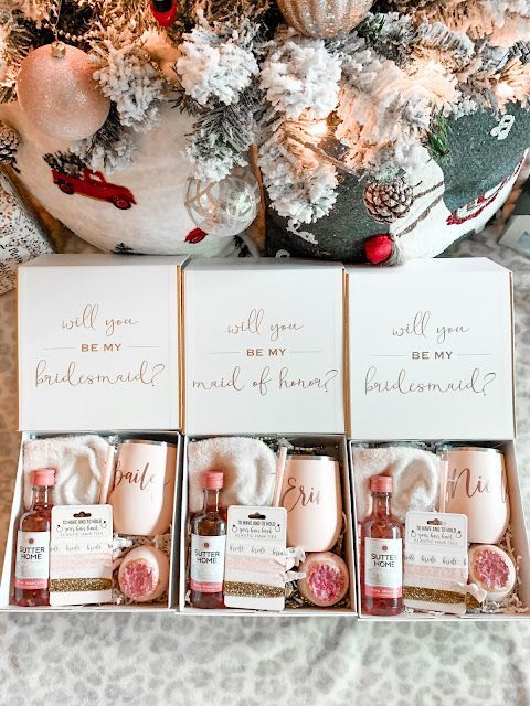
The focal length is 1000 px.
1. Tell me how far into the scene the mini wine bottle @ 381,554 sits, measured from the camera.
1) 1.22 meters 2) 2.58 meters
1
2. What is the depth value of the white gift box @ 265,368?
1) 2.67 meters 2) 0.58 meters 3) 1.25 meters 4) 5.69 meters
3
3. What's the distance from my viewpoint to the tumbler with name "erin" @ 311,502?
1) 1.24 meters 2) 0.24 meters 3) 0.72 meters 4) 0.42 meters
1
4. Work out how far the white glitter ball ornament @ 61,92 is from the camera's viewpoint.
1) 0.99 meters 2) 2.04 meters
1
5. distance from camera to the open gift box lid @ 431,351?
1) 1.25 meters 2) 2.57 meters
1
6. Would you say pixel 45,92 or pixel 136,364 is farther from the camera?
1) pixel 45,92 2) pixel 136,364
2
